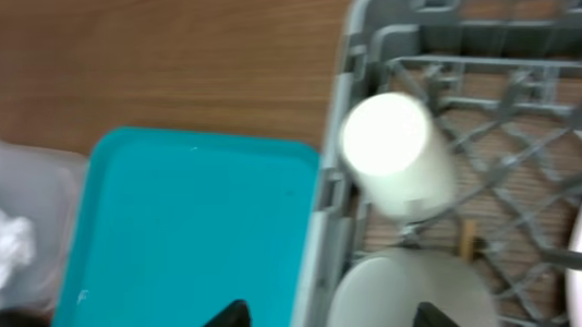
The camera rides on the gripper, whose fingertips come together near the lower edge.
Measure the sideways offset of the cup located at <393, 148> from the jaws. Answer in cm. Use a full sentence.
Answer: I need to move sideways to line up with the cup located at <393, 148>, and the move is 3.8 centimetres to the right.
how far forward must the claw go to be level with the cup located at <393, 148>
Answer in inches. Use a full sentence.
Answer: The forward offset of the cup located at <393, 148> from the gripper's fingertips along the gripper's axis is 5.3 inches.
